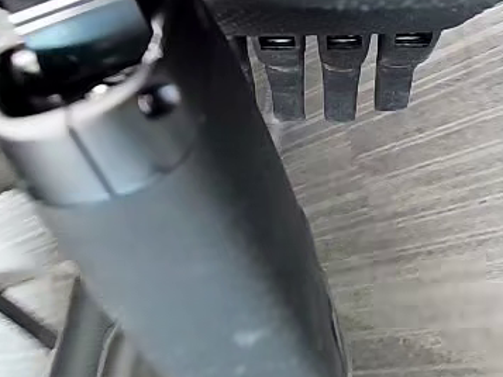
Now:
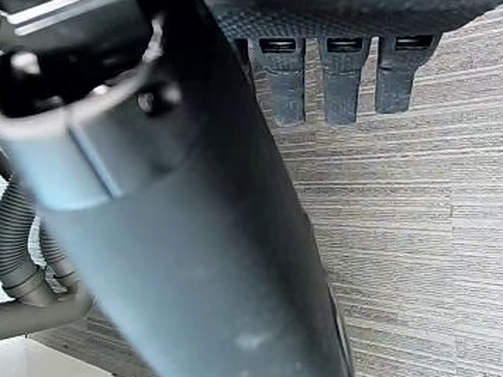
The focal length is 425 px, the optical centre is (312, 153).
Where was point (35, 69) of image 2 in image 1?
on the gripper
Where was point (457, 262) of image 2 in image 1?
out of view
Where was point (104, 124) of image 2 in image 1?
on the gripper
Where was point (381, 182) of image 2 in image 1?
[460, 237]
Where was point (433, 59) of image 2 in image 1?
[482, 93]
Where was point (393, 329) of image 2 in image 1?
out of view
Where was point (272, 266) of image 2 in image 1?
on the gripper
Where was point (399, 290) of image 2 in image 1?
out of view
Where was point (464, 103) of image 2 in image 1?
out of view
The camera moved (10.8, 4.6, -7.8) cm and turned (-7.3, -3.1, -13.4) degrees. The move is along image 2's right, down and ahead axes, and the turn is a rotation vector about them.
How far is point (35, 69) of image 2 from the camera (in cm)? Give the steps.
Match in image 1: it moves with the camera, so can't triangulate
Depth by eye ≈ 5.1 cm
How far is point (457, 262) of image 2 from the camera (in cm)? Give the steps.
Match in image 1: out of view, so can't triangulate
Depth by eye ≈ 61.8 cm
